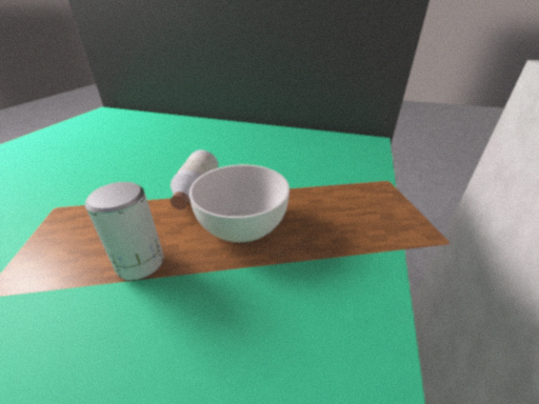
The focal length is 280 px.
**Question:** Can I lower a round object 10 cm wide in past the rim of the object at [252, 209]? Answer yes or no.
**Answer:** Yes

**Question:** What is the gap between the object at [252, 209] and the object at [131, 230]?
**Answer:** Around 6 cm

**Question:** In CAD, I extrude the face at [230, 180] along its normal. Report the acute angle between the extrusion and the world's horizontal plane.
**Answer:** Around 11°

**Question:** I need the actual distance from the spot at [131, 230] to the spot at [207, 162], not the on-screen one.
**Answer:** Around 25 cm

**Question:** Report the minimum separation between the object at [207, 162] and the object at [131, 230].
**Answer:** Around 8 cm

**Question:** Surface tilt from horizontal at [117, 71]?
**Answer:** Around 90°

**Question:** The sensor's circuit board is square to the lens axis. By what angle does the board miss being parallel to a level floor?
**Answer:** Around 55°

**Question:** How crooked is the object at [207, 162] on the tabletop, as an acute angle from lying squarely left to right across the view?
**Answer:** Around 84°

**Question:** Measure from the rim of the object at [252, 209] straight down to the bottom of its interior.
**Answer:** Around 7 cm

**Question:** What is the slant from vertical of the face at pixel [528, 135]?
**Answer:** Around 0°

